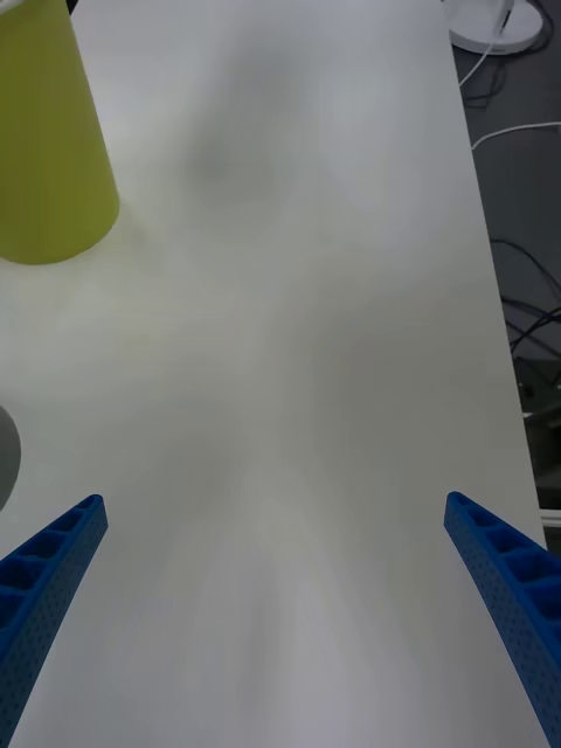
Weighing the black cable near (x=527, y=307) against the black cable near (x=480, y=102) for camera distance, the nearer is the black cable near (x=527, y=307).
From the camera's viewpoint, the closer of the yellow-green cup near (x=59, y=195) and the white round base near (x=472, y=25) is the yellow-green cup.
